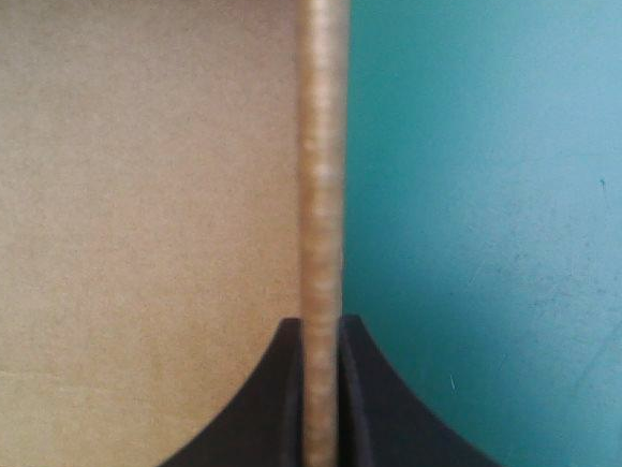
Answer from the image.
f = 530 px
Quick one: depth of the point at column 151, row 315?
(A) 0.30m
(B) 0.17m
(B) 0.17m
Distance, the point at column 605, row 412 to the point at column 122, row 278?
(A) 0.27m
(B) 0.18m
(A) 0.27m
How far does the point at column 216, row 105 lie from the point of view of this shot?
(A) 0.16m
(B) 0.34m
(A) 0.16m
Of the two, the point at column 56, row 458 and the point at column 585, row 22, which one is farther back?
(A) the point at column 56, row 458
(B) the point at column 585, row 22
(B) the point at column 585, row 22
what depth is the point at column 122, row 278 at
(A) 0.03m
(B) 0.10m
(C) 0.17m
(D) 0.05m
(C) 0.17m
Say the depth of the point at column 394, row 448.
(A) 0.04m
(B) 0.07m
(B) 0.07m
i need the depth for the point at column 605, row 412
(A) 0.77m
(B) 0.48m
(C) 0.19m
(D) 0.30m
(D) 0.30m
